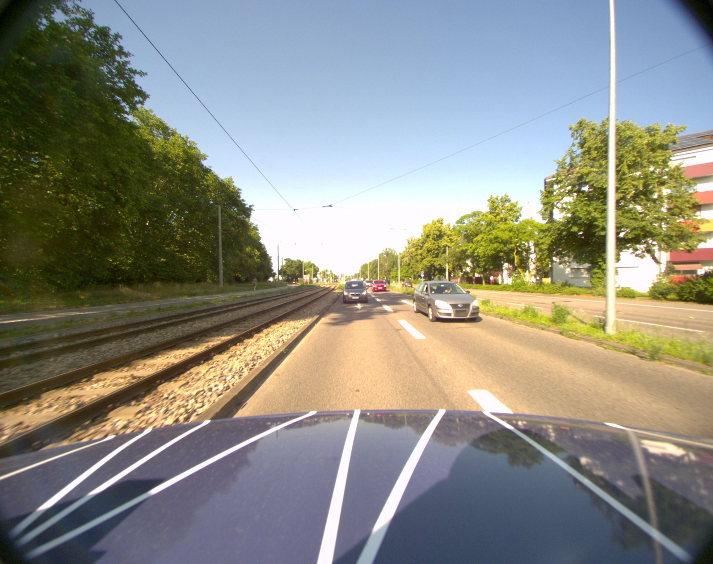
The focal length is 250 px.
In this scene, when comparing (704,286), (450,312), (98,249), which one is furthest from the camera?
(98,249)

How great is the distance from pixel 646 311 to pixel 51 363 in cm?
1990

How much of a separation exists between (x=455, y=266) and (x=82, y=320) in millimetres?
65093

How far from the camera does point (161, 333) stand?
7.42 m

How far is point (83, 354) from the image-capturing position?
5.35m

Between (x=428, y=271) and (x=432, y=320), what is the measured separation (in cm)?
6196

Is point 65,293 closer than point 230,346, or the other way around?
point 230,346

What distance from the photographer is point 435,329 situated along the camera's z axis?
7.86m

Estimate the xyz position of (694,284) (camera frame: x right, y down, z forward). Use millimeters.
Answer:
(18452, -29, 13704)

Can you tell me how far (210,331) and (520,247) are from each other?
36700 millimetres

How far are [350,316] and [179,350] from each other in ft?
22.2

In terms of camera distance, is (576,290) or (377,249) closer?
(576,290)

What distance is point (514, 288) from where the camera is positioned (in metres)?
29.0

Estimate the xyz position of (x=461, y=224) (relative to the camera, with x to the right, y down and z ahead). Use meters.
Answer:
(15.42, -8.87, 37.08)

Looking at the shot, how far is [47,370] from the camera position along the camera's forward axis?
175 inches

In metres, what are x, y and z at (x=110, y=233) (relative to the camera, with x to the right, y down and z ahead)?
(-17.84, -3.71, 18.06)

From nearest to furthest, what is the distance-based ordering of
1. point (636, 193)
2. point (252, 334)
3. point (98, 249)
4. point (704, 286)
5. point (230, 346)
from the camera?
point (230, 346), point (252, 334), point (704, 286), point (636, 193), point (98, 249)

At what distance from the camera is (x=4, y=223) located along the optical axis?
10112mm

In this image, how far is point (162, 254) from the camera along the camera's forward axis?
28990 millimetres

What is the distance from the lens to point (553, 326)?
23.2ft

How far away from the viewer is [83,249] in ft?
61.1

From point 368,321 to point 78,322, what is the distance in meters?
9.59

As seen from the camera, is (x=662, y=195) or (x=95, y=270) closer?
(x=662, y=195)
